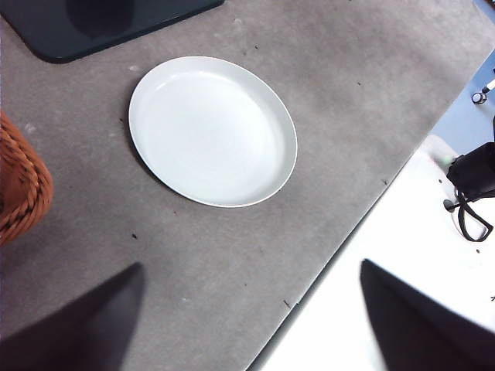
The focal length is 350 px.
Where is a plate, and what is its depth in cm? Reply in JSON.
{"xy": [213, 131], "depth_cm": 39.2}
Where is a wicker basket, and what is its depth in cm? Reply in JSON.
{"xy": [26, 183], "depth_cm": 24.6}
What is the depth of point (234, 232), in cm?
35.7
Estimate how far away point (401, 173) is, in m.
0.486
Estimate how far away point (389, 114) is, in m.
0.528
